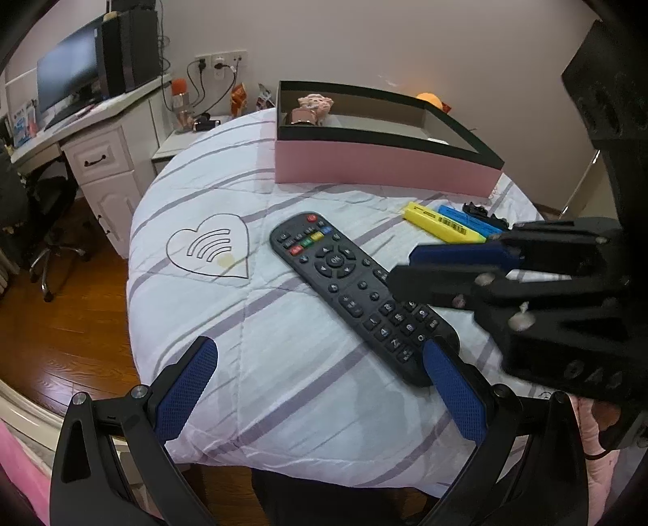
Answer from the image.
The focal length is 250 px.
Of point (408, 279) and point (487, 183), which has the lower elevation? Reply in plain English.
The one that's lower is point (487, 183).
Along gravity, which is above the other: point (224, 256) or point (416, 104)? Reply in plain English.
The one that's higher is point (416, 104).
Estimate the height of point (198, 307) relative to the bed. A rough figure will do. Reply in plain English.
Point (198, 307) is 0.00m above the bed.
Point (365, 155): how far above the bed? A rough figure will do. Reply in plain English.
Point (365, 155) is 0.03m above the bed.
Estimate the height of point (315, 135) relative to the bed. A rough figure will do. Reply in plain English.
Measured up from the bed, point (315, 135) is at 0.05m.
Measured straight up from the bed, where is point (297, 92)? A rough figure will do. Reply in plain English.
Relative to the bed, the height of point (297, 92) is 0.03m.
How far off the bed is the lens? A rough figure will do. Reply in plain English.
The camera is 0.13m above the bed.
